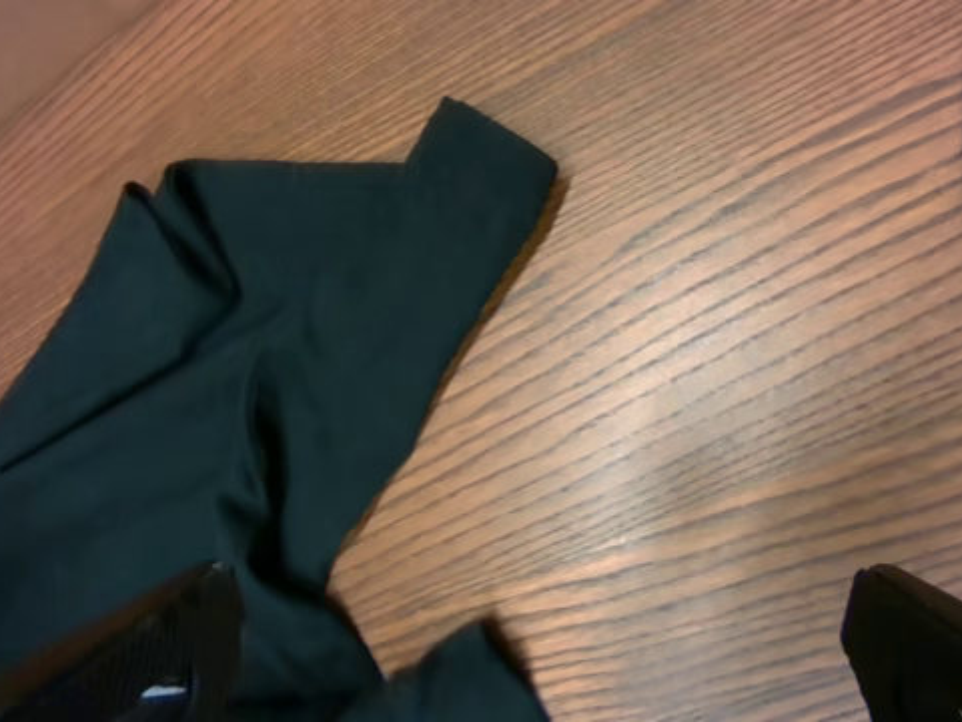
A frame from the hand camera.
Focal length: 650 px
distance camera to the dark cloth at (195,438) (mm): 347
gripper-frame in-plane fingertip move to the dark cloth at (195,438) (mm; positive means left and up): 188, -112
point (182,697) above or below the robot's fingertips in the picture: below
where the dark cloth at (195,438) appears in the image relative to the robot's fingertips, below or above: above
